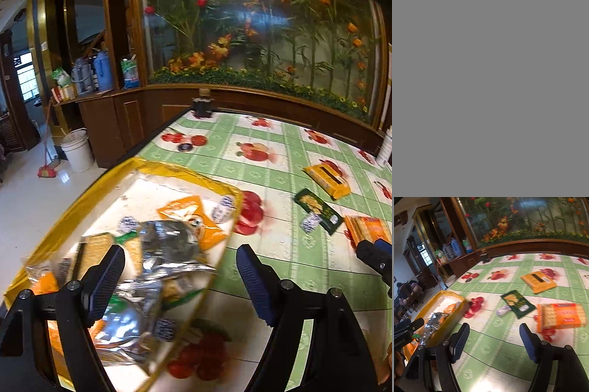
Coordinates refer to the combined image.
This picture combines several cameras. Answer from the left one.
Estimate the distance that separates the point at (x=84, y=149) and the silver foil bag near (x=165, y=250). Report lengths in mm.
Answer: 1787 mm
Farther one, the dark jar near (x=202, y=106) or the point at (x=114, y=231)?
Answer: the dark jar near (x=202, y=106)
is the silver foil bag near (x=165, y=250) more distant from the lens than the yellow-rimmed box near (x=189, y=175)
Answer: no
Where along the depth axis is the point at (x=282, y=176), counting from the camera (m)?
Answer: 0.324 m
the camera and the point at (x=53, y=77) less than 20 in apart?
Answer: no
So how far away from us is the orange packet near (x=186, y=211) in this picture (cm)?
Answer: 24.4 cm
